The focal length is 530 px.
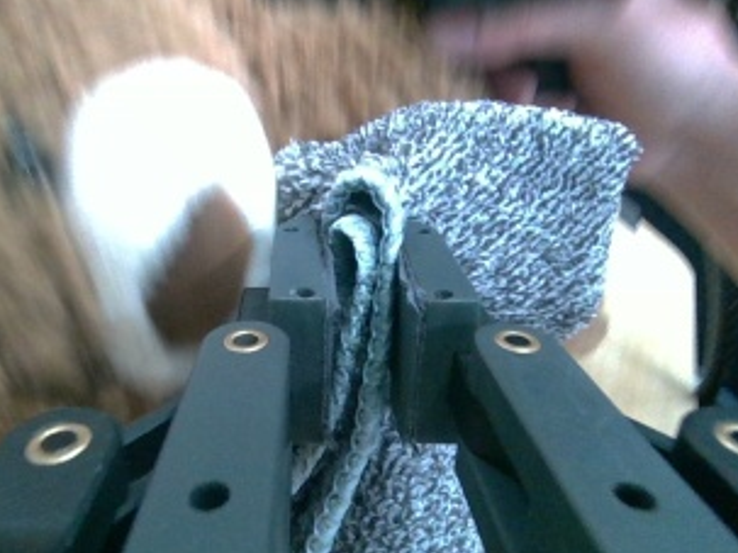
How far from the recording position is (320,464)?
3.88 inches

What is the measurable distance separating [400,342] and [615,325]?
0.958ft

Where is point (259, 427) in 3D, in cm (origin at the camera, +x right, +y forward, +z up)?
(-1.2, 5.9, -1.7)

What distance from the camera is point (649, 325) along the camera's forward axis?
368mm

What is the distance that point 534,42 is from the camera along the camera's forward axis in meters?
0.179

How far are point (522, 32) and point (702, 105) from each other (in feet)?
0.231

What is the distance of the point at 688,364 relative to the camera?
362 millimetres

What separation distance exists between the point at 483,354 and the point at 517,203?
0.060 meters

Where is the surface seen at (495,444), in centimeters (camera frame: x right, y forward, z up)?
(1.7, 7.2, -2.2)

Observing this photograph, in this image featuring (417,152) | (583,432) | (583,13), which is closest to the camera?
(583,432)

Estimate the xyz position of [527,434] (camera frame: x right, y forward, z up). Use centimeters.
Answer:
(1.7, 6.0, -1.7)

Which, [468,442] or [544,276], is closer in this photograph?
[468,442]

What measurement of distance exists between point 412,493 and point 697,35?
172 mm

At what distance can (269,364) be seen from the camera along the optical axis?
0.069m

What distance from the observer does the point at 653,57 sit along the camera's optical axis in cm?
18.1

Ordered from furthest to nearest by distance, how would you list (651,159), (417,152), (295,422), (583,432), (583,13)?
1. (651,159)
2. (583,13)
3. (417,152)
4. (295,422)
5. (583,432)

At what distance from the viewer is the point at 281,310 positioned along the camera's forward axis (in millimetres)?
81

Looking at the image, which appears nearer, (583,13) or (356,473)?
(356,473)

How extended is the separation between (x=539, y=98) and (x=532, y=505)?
0.172m

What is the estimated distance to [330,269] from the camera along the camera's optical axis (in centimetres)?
9.2

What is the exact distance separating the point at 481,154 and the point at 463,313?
0.165 ft

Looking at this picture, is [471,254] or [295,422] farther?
[471,254]

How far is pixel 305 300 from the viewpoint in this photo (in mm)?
81
